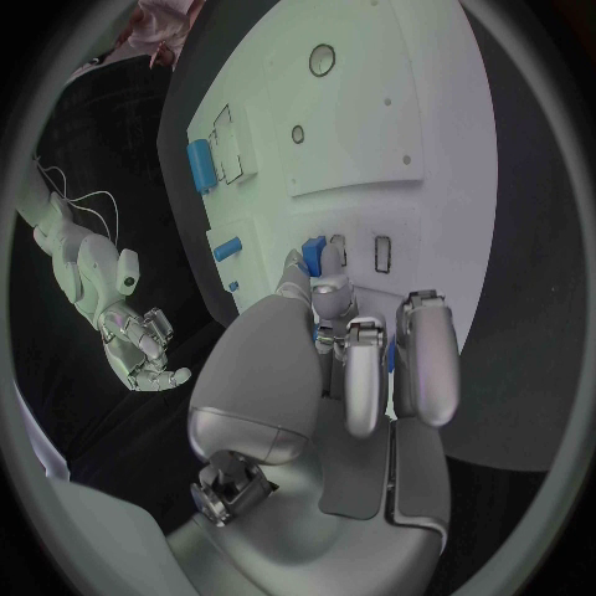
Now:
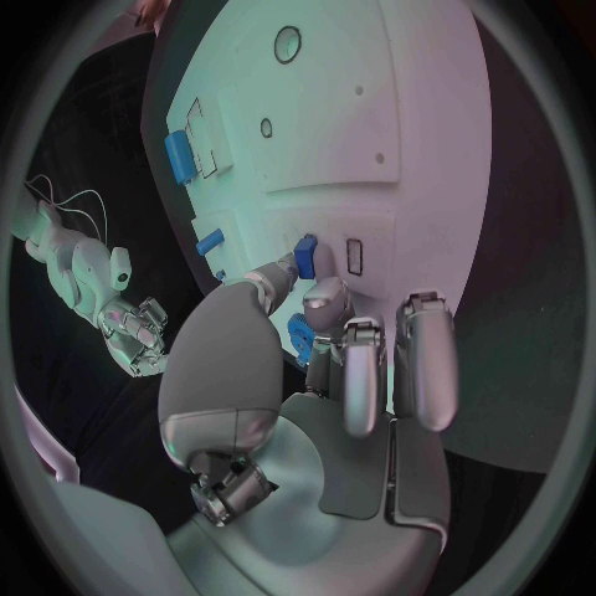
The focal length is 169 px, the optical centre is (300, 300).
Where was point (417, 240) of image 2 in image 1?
[441, 233]
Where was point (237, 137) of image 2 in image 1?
[265, 144]
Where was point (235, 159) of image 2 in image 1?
[260, 167]
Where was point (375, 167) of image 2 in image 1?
[403, 167]
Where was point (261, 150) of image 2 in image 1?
[291, 156]
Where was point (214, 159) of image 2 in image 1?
[240, 164]
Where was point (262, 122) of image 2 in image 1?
[294, 129]
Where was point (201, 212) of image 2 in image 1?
[217, 223]
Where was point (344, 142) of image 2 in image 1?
[374, 146]
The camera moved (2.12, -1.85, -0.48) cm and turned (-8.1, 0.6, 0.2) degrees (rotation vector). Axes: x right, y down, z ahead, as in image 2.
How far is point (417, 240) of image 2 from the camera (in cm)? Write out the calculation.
Same point in image 1: (441, 233)
Lens distortion: too large to triangulate
Depth ≈ 8.6 cm
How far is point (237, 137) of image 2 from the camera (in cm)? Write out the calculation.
Same point in image 1: (265, 144)
Lens distortion: too large to triangulate
Depth ≈ 11.9 cm
